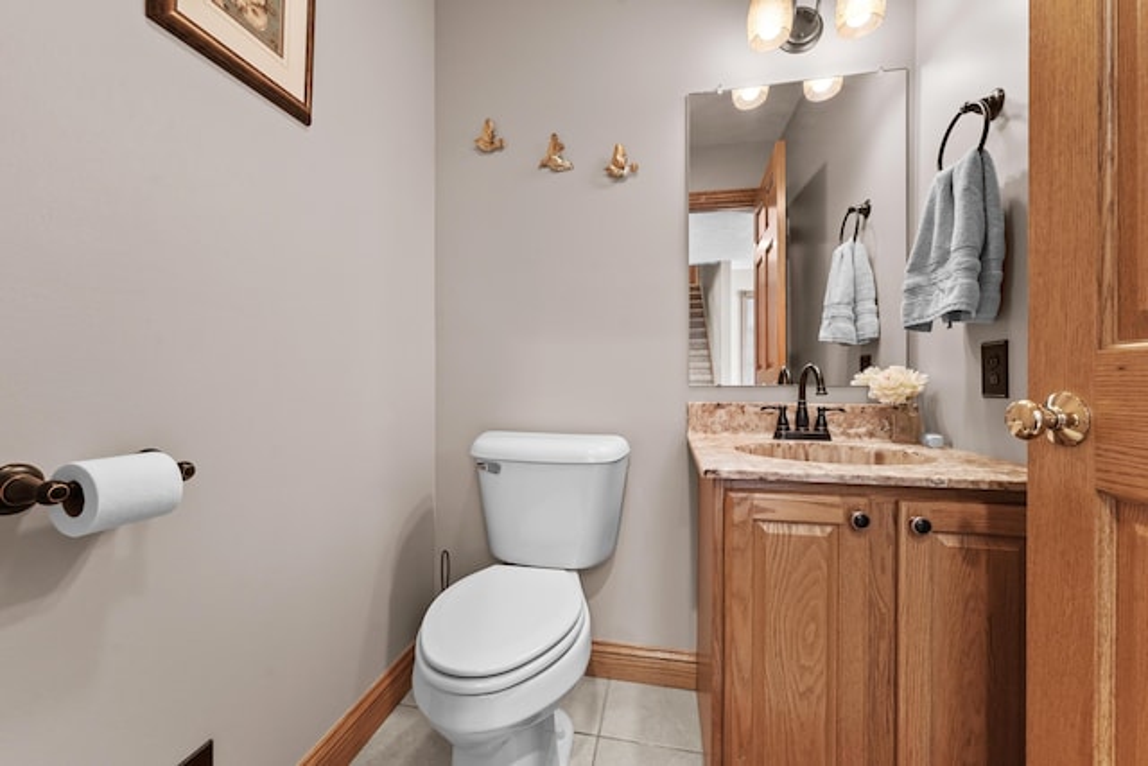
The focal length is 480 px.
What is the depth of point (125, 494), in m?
0.637
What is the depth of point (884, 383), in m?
1.362
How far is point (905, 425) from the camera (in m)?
1.439
